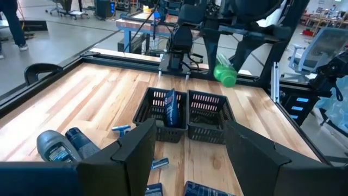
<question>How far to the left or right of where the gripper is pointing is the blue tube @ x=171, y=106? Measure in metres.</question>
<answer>0.020 left</answer>
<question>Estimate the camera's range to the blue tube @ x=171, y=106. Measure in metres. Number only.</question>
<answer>0.430</answer>
